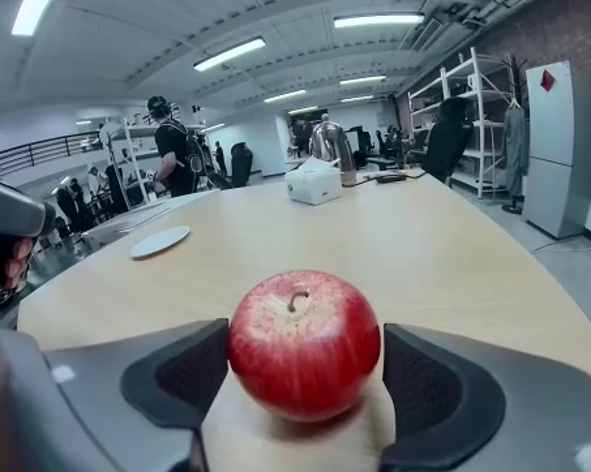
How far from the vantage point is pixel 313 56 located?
3140 millimetres

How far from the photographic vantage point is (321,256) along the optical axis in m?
0.259

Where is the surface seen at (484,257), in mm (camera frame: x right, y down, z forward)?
(217, 27, 174)

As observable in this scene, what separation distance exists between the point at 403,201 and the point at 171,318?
0.446 meters

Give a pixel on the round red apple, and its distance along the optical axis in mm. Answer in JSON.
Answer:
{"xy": [304, 340], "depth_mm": 68}

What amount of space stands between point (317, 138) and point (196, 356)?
0.645 metres

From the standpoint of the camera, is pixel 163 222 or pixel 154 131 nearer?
pixel 163 222

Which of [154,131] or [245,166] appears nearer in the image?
[245,166]

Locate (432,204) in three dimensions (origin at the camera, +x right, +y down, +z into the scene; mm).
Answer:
(272, -62, 341)

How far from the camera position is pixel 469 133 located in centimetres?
91.5

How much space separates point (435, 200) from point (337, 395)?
1.407 feet

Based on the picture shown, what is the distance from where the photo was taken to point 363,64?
3696 mm

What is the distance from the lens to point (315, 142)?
0.601 metres

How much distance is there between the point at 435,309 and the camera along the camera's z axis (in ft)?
0.463

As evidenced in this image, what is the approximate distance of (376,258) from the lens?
22.7cm

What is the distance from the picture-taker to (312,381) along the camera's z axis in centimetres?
6.2

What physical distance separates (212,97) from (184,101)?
0.822 m

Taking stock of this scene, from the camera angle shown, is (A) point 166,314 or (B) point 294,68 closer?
(A) point 166,314
